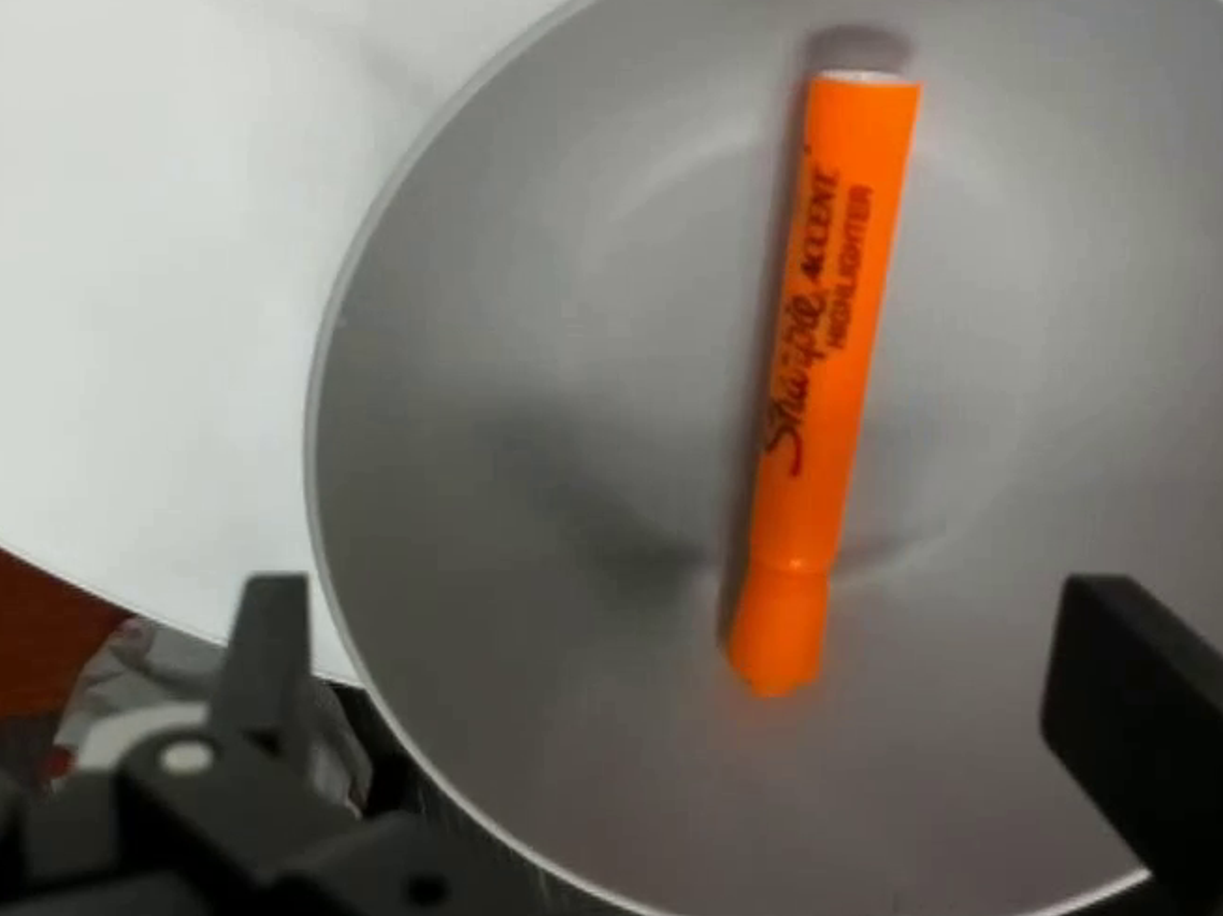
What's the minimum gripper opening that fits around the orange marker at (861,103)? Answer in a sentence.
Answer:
The span of the orange marker at (861,103) from edge to edge is 0.017m.
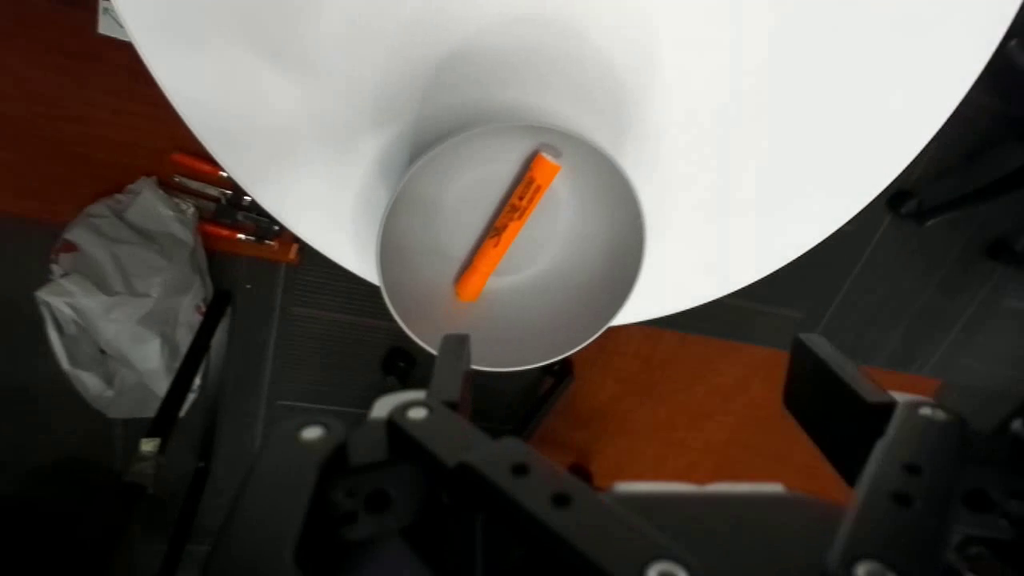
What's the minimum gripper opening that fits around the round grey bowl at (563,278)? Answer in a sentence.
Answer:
The span of the round grey bowl at (563,278) from edge to edge is 0.171m.
